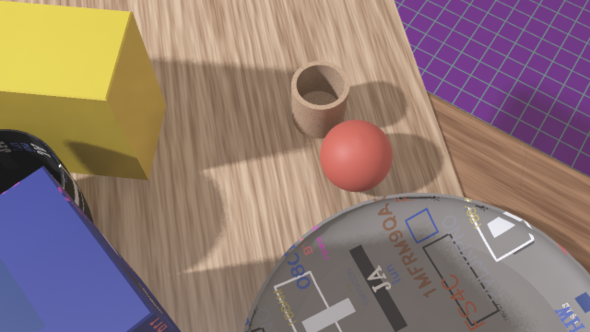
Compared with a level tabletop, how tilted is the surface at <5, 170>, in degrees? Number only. 86
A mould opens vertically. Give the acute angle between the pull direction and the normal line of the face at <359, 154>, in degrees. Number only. 25
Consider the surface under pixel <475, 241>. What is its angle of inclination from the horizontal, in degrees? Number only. 18
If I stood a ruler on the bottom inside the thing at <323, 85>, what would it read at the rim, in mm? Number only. 28
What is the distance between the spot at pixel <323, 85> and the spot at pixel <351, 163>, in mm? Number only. 72
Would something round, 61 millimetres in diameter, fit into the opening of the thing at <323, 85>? No.
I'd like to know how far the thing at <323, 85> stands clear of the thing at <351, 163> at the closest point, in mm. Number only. 6
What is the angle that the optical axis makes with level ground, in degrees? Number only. 64
